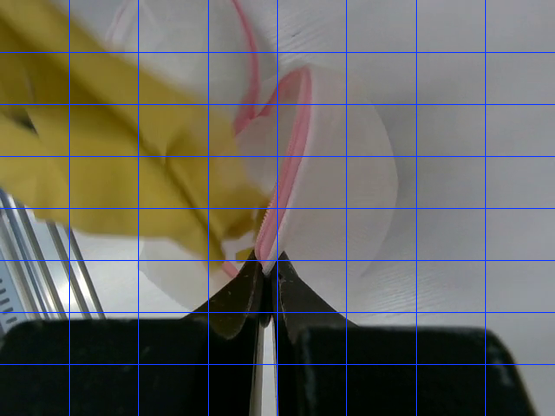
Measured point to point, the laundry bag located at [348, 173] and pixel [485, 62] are 116 mm apart.
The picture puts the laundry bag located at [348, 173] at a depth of 253 mm.
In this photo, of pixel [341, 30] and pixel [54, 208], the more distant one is pixel [341, 30].
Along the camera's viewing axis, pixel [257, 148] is 271 mm out.
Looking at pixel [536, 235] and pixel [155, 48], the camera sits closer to pixel [536, 235].
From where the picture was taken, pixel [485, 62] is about 226 mm away.
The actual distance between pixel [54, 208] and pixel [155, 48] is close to 213 mm.
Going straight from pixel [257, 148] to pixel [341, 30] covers 106 mm.
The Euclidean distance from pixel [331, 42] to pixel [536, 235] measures 197 mm.
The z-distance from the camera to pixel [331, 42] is 251 mm.
